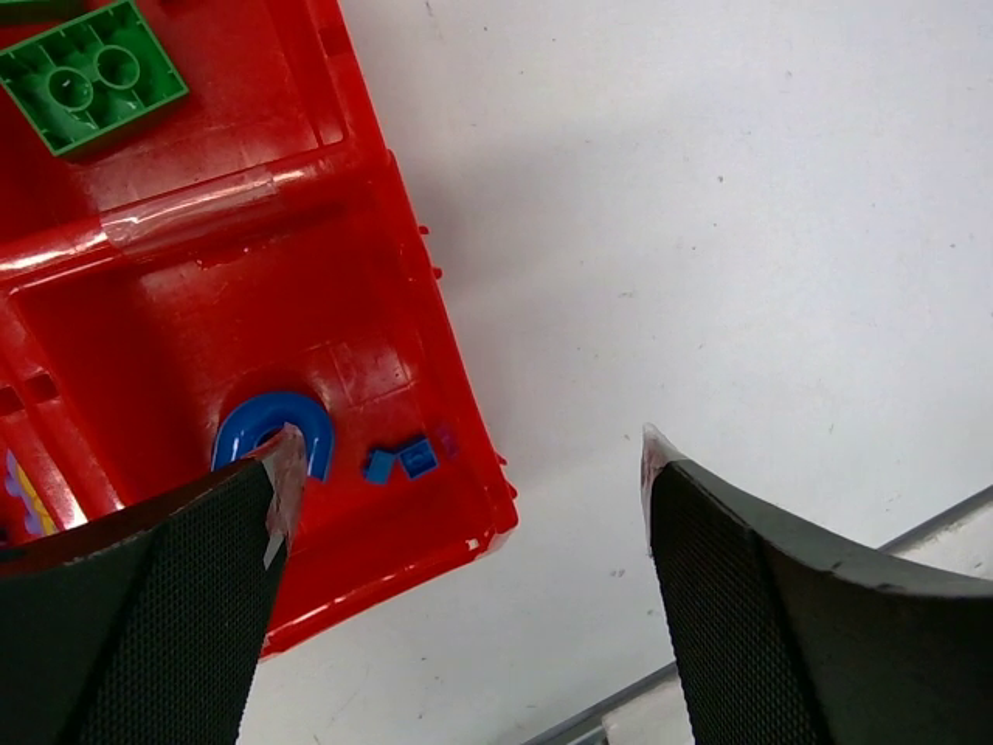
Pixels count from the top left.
the bins near [388, 233] or the green block near [90, 75] closer to end-of-arm tool:
the bins
